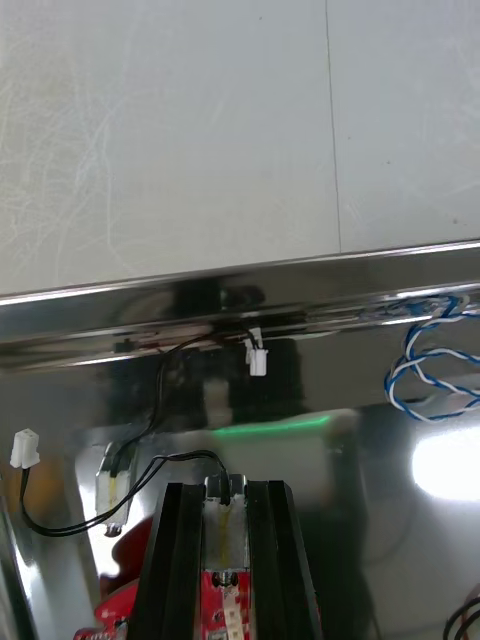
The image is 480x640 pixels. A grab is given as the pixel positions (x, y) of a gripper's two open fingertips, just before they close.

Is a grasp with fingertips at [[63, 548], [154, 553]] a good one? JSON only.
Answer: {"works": false, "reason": "misses"}

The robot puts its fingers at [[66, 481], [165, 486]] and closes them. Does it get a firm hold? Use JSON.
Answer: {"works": true}

